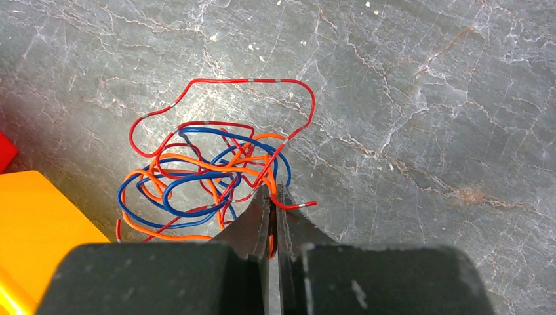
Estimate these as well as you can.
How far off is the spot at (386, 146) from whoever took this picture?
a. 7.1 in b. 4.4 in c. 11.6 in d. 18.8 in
a. 7.1 in
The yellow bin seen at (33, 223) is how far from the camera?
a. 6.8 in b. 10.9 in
a. 6.8 in
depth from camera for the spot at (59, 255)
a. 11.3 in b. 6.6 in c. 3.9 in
b. 6.6 in
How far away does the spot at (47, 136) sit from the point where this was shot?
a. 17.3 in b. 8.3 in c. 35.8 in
b. 8.3 in
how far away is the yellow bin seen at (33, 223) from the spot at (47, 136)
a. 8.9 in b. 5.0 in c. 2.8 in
c. 2.8 in
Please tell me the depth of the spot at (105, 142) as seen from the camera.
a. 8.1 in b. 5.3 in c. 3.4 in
a. 8.1 in
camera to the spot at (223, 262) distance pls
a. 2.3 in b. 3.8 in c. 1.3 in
c. 1.3 in
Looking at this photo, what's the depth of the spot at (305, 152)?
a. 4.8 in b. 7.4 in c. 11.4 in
b. 7.4 in
